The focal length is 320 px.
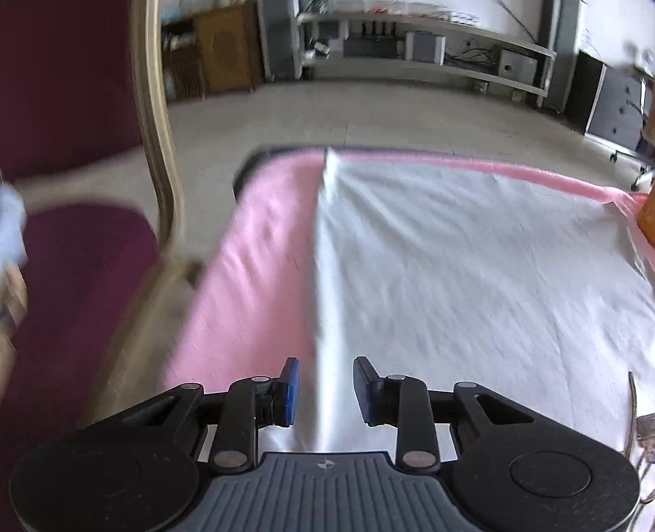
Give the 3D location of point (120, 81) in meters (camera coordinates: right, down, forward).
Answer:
(-0.206, -0.191, 0.237)

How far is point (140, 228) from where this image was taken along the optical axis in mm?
288

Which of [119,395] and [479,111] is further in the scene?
[479,111]

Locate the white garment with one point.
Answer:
(476, 260)

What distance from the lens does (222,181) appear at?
3.726 feet

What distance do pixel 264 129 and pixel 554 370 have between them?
59.46 inches

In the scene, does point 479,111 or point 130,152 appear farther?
point 479,111

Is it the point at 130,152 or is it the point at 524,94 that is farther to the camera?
the point at 524,94

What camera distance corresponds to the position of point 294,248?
31.3cm

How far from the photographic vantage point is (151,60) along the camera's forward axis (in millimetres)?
239

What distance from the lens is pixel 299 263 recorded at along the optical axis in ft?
0.98

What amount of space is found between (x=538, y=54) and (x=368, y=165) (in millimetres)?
2173

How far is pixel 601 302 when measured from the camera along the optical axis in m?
0.25

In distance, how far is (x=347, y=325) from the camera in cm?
25.1

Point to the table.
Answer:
(248, 162)

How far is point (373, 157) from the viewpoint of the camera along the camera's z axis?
0.42 m

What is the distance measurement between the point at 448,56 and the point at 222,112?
1.53m

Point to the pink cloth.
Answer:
(255, 260)

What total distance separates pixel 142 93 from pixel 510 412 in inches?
14.32

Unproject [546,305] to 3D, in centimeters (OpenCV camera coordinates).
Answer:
(20.6, 3.4, 25.3)
